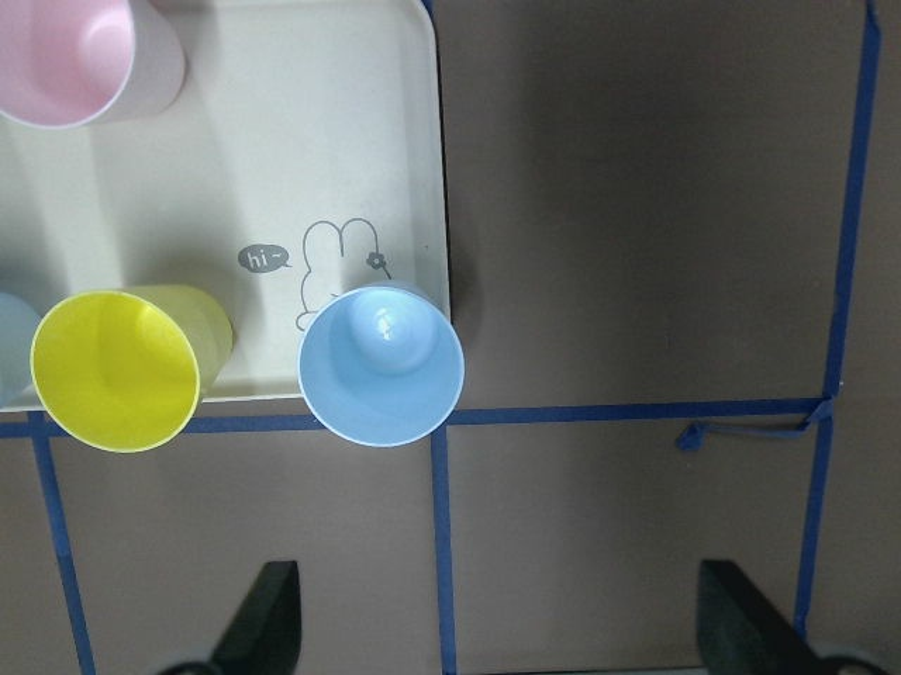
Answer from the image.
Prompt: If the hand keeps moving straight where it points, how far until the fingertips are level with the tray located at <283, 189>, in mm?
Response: Roughly 213 millimeters ahead of the tips.

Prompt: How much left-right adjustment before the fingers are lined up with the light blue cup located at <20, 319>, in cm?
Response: For the light blue cup located at <20, 319>: 24.9 centimeters to the left.

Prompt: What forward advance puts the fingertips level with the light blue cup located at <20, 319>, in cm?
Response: 19.8 centimeters along the approach axis.

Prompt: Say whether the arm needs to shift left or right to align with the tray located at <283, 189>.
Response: That's left.

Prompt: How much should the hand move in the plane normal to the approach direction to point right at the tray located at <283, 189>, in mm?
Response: Aligning the claw with the tray located at <283, 189> in the end effector's frame takes 108 millimeters to the left and 117 millimeters up.

